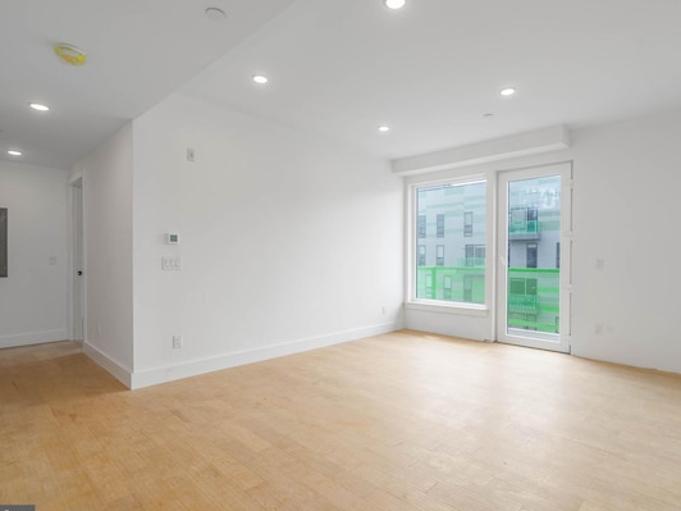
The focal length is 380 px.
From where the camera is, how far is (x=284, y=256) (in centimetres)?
470

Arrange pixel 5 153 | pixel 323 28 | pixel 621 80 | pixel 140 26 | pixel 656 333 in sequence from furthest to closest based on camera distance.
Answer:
1. pixel 5 153
2. pixel 656 333
3. pixel 621 80
4. pixel 323 28
5. pixel 140 26

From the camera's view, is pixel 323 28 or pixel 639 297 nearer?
pixel 323 28

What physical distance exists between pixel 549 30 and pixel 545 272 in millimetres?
3257

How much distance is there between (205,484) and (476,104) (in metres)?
3.97

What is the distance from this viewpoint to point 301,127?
4.76m

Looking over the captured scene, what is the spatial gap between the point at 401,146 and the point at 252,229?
2.55m

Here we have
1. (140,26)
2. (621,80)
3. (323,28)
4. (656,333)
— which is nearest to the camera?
(140,26)

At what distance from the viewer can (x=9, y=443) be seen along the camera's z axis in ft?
8.45

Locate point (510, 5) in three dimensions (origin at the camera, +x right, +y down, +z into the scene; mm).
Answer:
(1062, -1556, 2330)

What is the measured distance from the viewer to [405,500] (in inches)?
75.4

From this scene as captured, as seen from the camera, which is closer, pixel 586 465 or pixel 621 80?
pixel 586 465

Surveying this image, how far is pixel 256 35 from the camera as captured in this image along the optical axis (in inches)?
106

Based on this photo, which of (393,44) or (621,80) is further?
(621,80)

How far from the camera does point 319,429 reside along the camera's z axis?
107 inches

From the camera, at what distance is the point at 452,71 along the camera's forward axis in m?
3.18

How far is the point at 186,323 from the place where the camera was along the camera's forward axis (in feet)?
12.7

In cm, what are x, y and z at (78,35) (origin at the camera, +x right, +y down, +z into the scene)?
(-152, -128, 228)

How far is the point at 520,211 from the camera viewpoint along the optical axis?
523cm

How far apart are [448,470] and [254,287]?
9.51 ft

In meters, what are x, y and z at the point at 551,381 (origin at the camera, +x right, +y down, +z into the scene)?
(2.12, 1.26, 3.68)

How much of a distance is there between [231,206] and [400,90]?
2.14 meters

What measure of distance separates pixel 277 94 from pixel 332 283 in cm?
256
